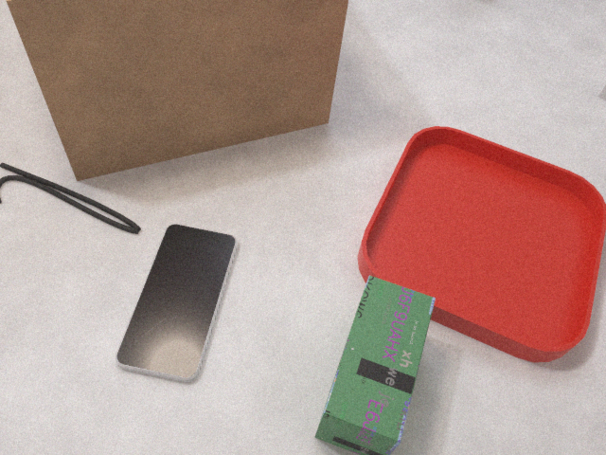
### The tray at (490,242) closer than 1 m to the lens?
yes

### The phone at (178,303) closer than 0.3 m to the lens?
no

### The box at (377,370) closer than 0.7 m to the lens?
yes

